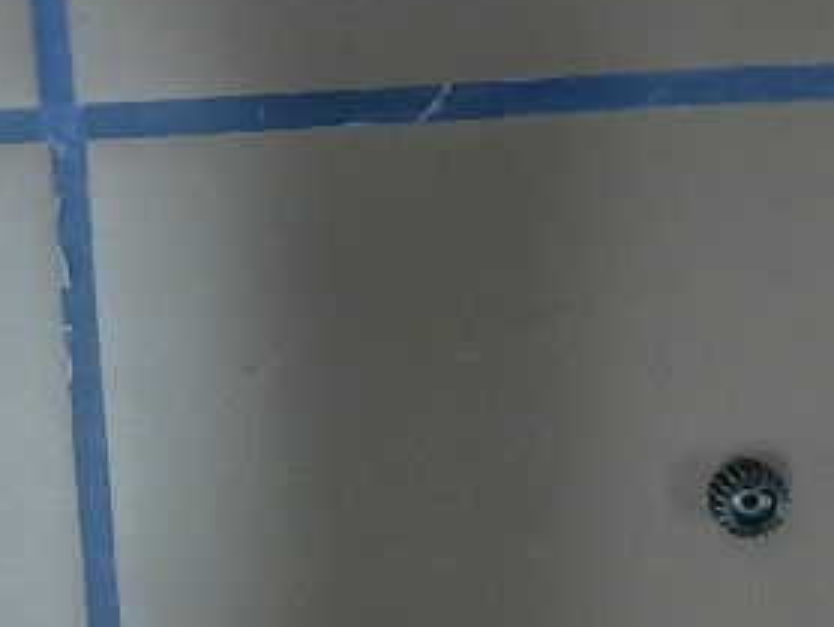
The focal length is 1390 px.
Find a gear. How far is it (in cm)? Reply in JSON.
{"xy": [748, 499], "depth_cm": 40.9}
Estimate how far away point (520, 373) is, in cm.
40.4
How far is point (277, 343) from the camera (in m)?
0.402
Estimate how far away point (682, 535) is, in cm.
41.6
